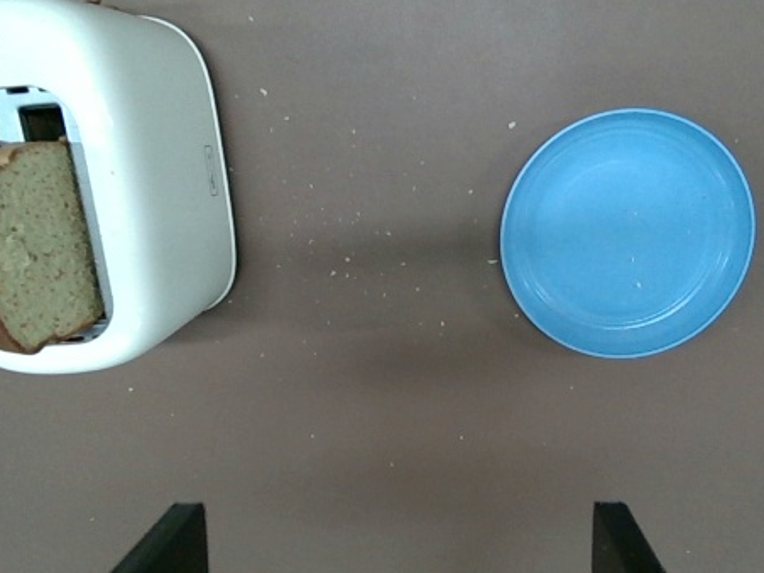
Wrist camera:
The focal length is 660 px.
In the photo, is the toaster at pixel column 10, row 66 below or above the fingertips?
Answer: Above.
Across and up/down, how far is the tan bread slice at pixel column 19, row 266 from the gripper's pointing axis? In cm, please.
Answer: Left 21.0 centimeters and up 4.8 centimeters.
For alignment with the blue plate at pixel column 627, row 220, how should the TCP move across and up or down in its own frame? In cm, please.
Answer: Right 15.8 centimeters and up 6.9 centimeters.
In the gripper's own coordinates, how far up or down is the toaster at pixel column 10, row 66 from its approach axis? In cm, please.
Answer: Up 15.6 centimeters.
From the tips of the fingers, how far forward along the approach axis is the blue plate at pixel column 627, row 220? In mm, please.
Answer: 371 millimeters.
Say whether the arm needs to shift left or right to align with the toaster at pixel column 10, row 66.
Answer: Left.
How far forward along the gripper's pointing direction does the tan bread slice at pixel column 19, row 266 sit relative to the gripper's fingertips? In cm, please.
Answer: 17.7 centimeters.
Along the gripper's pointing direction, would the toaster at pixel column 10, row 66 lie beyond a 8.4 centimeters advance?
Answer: Yes.
